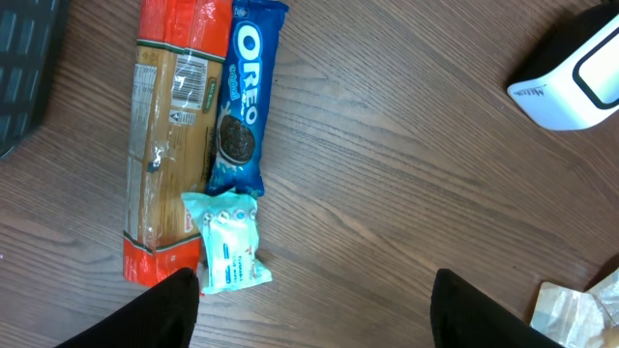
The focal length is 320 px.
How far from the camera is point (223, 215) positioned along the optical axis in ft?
0.992

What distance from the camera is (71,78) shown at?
294 mm

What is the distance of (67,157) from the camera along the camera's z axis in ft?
1.013

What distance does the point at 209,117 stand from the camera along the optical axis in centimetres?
29.8

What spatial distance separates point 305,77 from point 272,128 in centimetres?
6.3

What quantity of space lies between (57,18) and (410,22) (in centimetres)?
32.7

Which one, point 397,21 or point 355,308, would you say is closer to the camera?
point 397,21

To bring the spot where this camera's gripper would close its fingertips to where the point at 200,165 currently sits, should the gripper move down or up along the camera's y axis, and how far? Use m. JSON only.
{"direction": "up", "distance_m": 0.042}

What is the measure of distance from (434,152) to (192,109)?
0.274m

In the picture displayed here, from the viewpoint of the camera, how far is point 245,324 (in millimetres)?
389

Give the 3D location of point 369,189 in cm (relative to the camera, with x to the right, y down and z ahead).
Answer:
(7.1, 1.8, 37.5)

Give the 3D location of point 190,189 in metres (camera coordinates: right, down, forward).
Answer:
(-0.117, 0.015, 0.304)

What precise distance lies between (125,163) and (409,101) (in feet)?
1.028

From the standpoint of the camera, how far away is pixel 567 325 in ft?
1.445

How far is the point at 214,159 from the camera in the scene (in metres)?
0.321

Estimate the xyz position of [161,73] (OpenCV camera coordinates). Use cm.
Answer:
(-12.6, -8.5, 26.4)

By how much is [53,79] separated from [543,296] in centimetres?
65.3

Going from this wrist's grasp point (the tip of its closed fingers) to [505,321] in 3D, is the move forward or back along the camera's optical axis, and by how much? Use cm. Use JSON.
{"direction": "back", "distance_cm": 3.1}

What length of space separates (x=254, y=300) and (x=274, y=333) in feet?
0.182

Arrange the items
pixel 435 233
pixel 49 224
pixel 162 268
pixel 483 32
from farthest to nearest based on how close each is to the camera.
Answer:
1. pixel 435 233
2. pixel 483 32
3. pixel 49 224
4. pixel 162 268

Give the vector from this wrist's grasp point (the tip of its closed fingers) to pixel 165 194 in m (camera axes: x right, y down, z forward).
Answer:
(-0.131, -0.015, 0.191)

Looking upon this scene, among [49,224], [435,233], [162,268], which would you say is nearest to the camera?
[162,268]

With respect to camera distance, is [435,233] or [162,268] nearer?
[162,268]

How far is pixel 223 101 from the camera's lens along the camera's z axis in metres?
0.298

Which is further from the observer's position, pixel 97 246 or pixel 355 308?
pixel 355 308

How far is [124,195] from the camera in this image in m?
0.327

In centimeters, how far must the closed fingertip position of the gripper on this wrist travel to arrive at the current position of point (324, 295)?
32.6
